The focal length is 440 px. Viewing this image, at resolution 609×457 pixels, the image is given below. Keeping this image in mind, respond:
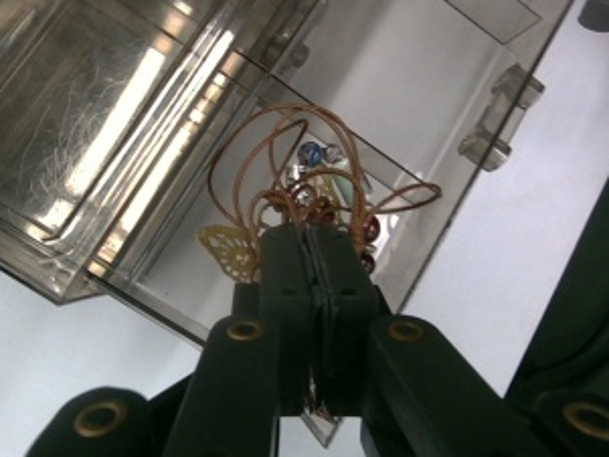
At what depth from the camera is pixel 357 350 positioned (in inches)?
3.22

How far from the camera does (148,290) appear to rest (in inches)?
7.72

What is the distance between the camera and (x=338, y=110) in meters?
0.226

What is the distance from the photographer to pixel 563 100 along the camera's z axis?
256mm

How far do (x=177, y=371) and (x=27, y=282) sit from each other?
0.118m

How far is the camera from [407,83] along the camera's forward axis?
0.236 metres

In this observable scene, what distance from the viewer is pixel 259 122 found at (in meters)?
0.212

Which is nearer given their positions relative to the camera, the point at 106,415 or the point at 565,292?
the point at 106,415

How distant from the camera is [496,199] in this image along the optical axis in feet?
0.792

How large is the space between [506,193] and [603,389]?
0.693 feet

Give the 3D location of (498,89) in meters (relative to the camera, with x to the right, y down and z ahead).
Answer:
(0.063, -0.045, 0.151)

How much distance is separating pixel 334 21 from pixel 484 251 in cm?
14.2

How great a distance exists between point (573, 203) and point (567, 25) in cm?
10.1

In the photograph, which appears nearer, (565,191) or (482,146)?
(482,146)

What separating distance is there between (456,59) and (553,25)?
0.343ft

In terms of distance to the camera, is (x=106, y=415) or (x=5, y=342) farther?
(x=5, y=342)

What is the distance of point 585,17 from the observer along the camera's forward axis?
0.188 m

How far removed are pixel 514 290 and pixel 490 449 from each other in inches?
8.12

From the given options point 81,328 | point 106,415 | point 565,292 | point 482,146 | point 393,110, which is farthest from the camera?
point 565,292

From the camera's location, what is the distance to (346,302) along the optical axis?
0.262 feet

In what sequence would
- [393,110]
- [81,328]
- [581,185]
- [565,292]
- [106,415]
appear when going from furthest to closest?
[565,292]
[581,185]
[393,110]
[81,328]
[106,415]

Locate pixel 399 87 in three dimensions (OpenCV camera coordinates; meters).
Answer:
(0.048, -0.073, 0.235)

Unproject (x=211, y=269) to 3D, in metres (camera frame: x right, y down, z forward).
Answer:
(-0.044, 0.020, 0.203)
